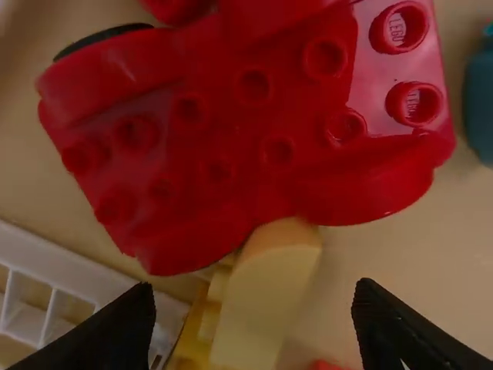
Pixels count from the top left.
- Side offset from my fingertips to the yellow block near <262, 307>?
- 0.002m to the right
